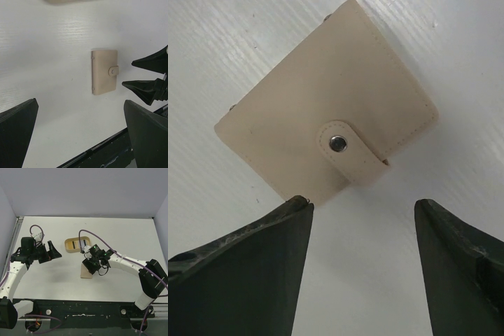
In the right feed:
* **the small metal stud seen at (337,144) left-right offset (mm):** left 14
